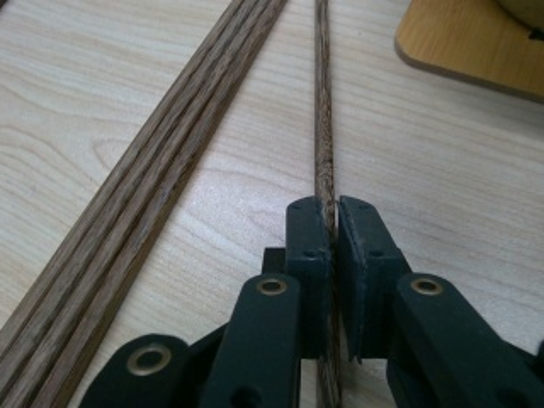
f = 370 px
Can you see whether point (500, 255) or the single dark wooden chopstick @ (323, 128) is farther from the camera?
The single dark wooden chopstick @ (323, 128).
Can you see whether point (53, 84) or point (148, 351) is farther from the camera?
Point (53, 84).
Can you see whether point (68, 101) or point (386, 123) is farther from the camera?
Point (68, 101).
